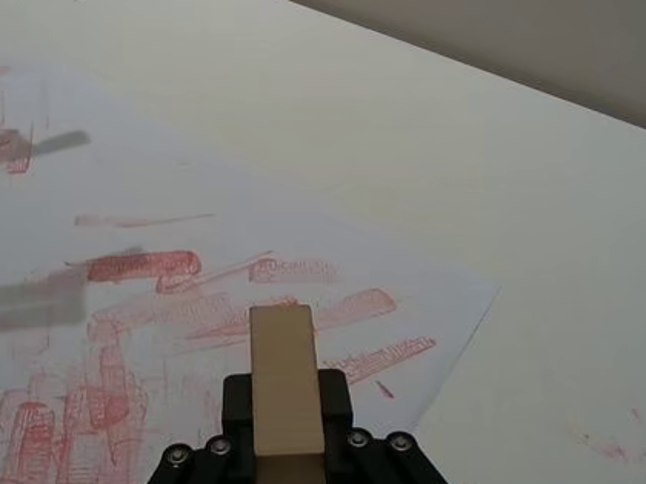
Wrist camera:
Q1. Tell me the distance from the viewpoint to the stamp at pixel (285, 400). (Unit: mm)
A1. Approximately 155 mm

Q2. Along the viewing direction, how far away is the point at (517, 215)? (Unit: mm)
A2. Approximately 267 mm

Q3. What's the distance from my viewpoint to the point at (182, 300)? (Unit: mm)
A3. Approximately 218 mm

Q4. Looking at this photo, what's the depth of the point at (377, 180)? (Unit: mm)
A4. Approximately 276 mm

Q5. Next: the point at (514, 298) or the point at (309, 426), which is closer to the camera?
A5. The point at (309, 426)

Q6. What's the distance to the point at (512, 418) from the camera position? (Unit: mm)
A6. Approximately 203 mm

